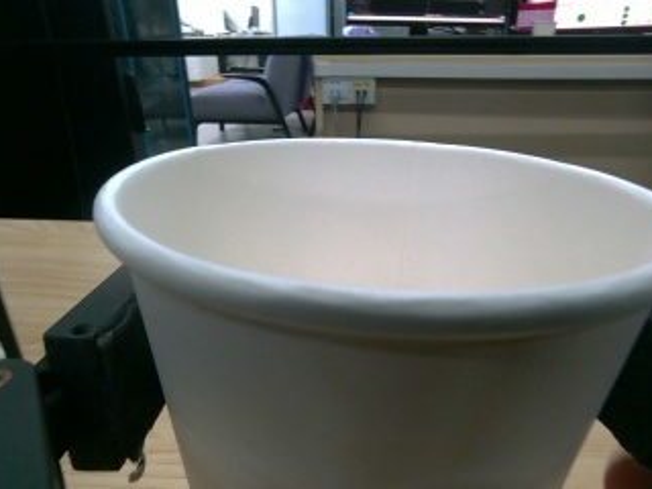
Tell me the distance from the camera to the spot at x=632, y=206. Tell me briefly.
Answer:
It's 0.072 m away.
Please estimate how far the spot at x=141, y=243 lies from the spot at x=634, y=396. Tell me briefly.
Answer:
About 0.079 m.
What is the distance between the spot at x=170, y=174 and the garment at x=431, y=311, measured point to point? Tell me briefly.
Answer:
I don't see the garment anywhere in the frame.
Locate any cup and estimate the distance from the camera (m).
Answer:
x=398, y=337, 0.042 m
